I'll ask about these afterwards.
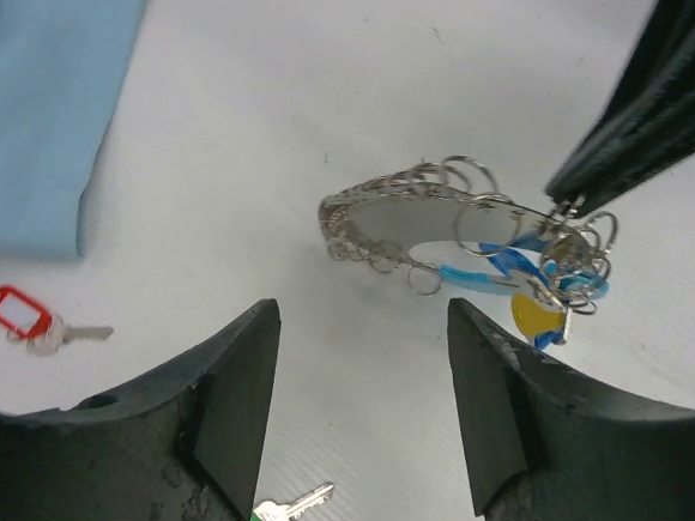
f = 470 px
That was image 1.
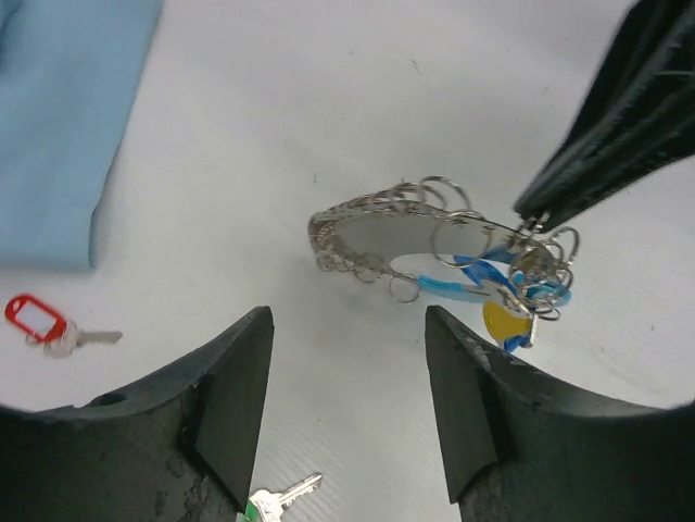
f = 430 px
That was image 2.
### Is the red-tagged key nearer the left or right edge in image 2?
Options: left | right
left

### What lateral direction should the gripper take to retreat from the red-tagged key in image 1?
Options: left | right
right

